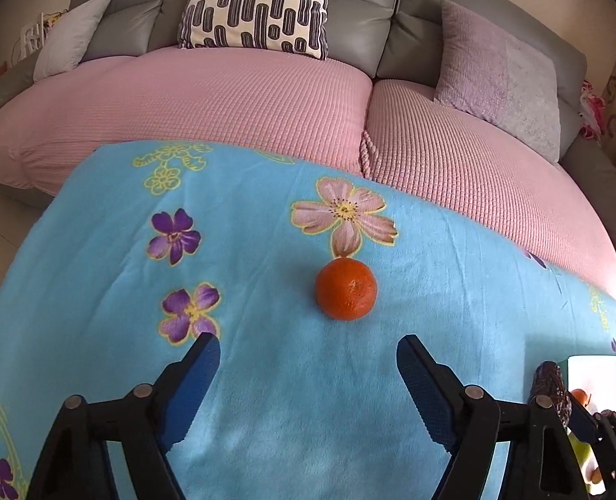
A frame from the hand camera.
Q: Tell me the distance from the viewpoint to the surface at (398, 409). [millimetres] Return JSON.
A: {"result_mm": 134}
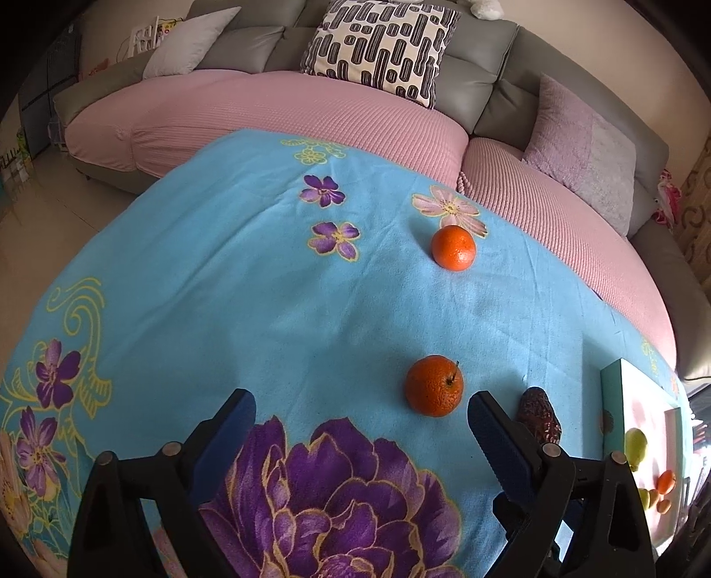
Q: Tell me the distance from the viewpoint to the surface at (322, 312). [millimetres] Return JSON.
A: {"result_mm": 164}
